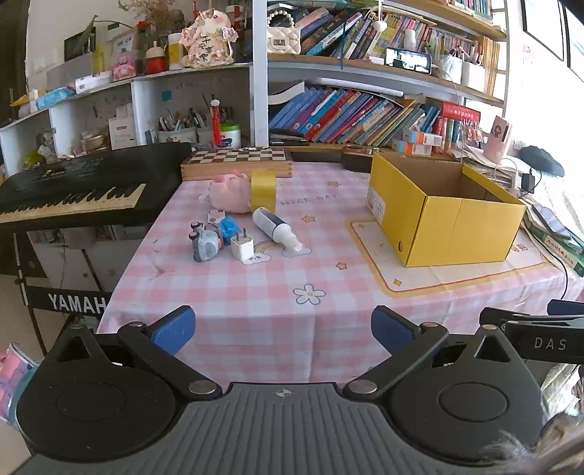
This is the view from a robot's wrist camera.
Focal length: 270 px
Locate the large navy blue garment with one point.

Not found

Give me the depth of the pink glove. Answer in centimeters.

Pink glove not found

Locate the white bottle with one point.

(276, 228)

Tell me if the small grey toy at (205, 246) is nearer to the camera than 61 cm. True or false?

True

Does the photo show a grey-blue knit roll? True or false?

False

